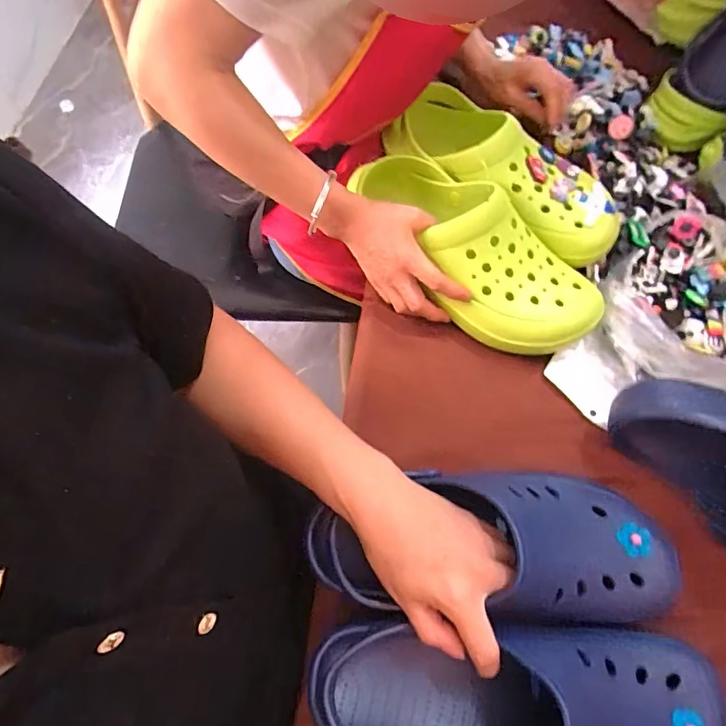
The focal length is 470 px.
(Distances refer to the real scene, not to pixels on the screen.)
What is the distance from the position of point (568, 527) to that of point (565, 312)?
201 mm

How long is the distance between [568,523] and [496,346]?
0.598 feet

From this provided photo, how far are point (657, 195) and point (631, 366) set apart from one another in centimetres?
22.6

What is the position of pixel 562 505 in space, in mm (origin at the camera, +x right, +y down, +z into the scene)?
(160, 115, 376)

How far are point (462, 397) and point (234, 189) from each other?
386 millimetres

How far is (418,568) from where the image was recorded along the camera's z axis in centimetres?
32.4

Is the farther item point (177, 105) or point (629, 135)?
point (629, 135)

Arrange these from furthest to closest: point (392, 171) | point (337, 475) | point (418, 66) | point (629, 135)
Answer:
point (629, 135), point (392, 171), point (418, 66), point (337, 475)

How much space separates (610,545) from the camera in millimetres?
361

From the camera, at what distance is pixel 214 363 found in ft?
1.224

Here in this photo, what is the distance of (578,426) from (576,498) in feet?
0.323

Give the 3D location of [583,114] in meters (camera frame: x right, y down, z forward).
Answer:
(0.278, -0.314, 0.592)

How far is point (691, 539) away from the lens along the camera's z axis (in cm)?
40.3

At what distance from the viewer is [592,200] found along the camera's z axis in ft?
1.585

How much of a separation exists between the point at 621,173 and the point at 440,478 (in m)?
0.432

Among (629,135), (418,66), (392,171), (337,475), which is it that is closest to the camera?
(337,475)

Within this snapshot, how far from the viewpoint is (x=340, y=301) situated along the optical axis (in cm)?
73.4

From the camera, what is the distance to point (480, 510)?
1.205 ft

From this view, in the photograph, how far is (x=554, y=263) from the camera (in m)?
0.474

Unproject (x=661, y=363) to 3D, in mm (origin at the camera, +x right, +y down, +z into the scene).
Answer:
(275, 0, 432)

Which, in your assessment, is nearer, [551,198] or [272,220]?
[551,198]

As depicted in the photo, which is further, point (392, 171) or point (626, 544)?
point (392, 171)

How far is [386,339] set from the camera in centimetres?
50.4
